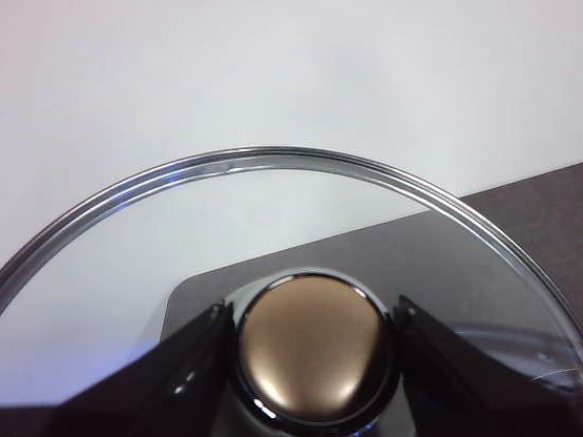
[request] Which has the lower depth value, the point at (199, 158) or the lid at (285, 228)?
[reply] Going with the point at (199, 158).
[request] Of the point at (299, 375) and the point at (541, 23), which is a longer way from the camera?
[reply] That would be the point at (541, 23).
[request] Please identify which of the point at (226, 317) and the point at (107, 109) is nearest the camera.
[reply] I'd say the point at (226, 317).
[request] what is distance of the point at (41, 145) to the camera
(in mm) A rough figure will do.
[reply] It's about 776 mm away.
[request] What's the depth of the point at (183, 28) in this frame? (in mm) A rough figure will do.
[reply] The point at (183, 28) sits about 691 mm away.
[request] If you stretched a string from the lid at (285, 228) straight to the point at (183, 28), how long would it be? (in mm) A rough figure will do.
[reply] About 375 mm.
